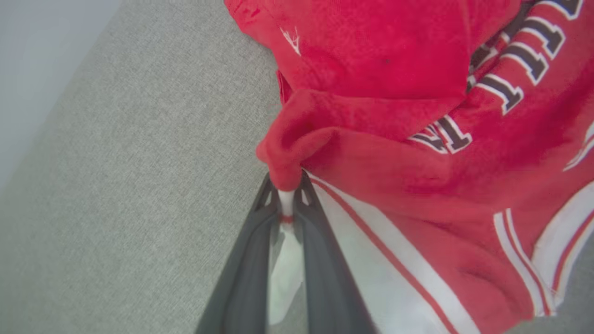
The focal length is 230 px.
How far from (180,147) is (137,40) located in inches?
4.69

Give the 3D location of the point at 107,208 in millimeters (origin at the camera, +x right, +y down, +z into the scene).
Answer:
(-163, 42, 188)

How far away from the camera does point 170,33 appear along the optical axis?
0.634 feet

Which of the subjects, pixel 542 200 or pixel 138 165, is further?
pixel 138 165

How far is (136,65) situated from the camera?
19.9 cm

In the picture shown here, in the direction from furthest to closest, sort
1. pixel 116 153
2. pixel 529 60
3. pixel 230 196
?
pixel 116 153 → pixel 230 196 → pixel 529 60

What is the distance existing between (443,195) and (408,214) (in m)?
0.022

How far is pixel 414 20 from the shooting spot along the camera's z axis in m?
0.110

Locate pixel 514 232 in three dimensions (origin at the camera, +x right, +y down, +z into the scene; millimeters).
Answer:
(120, 40, 119)

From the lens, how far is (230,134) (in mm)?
170

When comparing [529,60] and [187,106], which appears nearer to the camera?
[529,60]

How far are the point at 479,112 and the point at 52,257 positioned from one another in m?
0.361

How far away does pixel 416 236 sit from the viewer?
0.384ft

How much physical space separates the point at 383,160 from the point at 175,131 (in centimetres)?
15.7

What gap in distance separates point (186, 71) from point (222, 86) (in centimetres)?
3.8

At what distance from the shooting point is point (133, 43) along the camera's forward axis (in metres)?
0.204

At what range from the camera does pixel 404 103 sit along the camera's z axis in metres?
0.120

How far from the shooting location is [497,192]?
12.0 centimetres

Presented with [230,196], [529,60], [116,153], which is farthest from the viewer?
[116,153]

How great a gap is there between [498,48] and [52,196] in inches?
14.79

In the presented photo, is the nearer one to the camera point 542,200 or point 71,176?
point 542,200

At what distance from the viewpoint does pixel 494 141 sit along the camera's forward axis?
4.81 inches

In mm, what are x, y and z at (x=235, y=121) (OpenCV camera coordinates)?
(-46, -29, 170)
